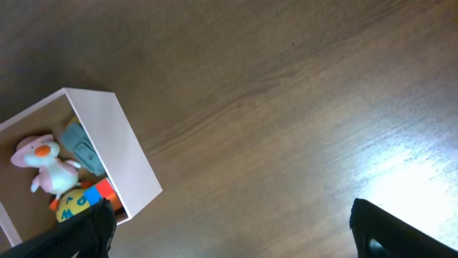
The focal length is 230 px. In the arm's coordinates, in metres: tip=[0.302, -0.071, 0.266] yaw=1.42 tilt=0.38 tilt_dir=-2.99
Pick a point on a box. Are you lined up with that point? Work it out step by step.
Box: pixel (93, 104)
Spot straight below the gripper: (248, 138)
Error right in the image ~ -0.215 m
Error up in the image ~ 0.050 m
Image right, in the arm's axes = (cos(yaw), sin(yaw)) = (cos(1.42), sin(1.42)) = (0.150, 0.989)
Image up, in the arm's axes = (-sin(yaw), cos(yaw)) = (-0.989, 0.150)
Move = error right * image right + error up * image up = -0.215 * (0.150, 0.989) + 0.050 * (-0.989, 0.150) = (-0.082, -0.205) m
Target = tip + move = (0.302, -0.071) + (-0.082, -0.205) = (0.220, -0.276) m
Distance to move = sqrt((-0.082)**2 + (-0.205)**2) = 0.221 m
Lined up (within 0.02 m)? 0.221 >= 0.02, so no
